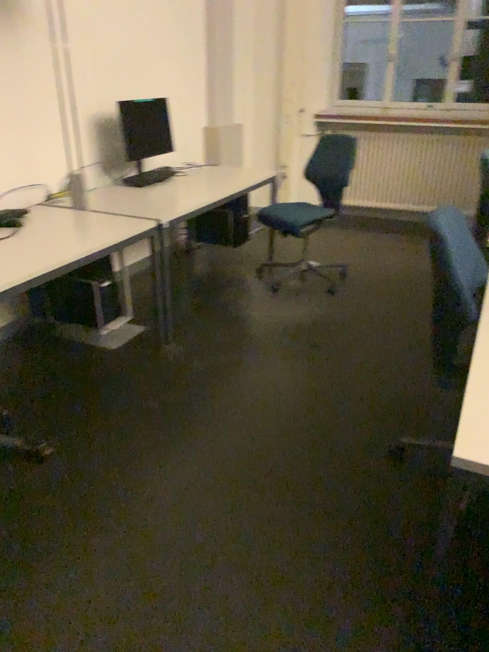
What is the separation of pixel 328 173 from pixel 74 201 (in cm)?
182

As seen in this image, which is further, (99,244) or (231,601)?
(99,244)

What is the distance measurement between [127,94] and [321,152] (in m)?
1.41

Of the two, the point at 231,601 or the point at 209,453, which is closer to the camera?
the point at 231,601

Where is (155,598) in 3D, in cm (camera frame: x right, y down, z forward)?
(-26, 83, 160)

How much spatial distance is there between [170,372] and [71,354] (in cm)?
60

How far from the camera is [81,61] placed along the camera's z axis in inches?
131

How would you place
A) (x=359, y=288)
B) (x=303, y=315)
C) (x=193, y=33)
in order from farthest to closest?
(x=193, y=33)
(x=359, y=288)
(x=303, y=315)

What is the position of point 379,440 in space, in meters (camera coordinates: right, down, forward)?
(0.57, 0.51, 2.28)

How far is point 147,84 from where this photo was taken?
395 cm

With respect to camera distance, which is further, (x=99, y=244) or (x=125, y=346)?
(x=125, y=346)

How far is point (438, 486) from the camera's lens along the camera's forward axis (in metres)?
1.99

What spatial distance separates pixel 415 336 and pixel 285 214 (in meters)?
1.35

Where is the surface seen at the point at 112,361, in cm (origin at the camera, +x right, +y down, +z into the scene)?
(-70, 23, 289)

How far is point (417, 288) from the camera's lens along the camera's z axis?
3869mm

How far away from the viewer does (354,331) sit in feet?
10.7

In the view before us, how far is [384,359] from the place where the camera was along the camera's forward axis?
294 centimetres

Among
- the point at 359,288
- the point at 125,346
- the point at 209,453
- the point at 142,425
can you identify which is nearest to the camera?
the point at 209,453

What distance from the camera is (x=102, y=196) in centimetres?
317

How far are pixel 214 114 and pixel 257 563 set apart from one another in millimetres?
4033

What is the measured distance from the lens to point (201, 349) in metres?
3.03

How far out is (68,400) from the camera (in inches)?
101

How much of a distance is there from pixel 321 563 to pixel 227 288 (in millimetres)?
2408
